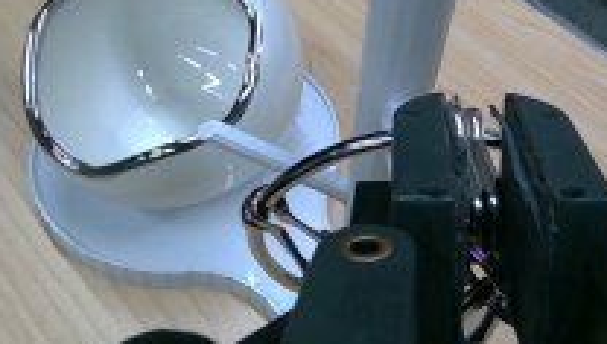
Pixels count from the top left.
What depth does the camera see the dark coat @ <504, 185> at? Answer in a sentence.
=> This photo doesn't show any dark coat.
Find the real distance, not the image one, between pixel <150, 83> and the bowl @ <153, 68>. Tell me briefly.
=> Straight line: 8 mm.
